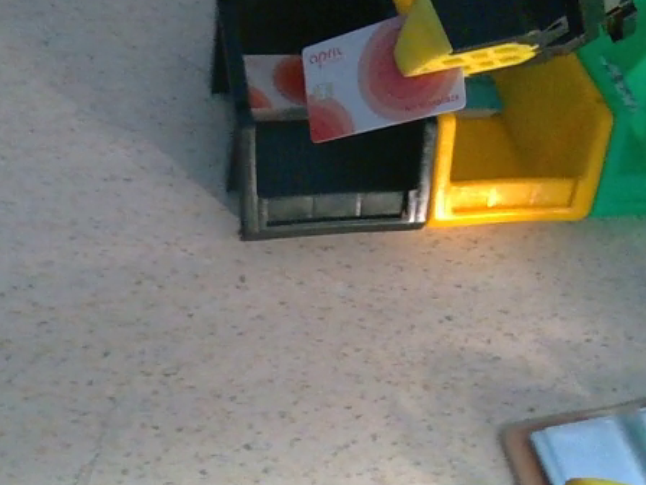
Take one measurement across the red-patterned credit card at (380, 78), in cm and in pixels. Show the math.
Actual size ≈ 5.4 cm
Edges: (368, 26), (391, 124)
Size in pixels = √((391 - 368)² + (124 - 26)²) = 101 px
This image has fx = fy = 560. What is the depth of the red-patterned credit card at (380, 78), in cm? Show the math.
Depth = focal length · actual size / size in pixels = 560 · 5.4 / 101 = 29.9 cm
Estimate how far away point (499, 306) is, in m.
0.374
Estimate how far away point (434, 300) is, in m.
0.369
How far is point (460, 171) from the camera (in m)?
0.417
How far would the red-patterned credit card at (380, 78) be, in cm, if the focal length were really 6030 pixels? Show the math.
Depth = focal length · actual size / size in pixels = 6030 · 5.4 / 101 = 322.4 cm
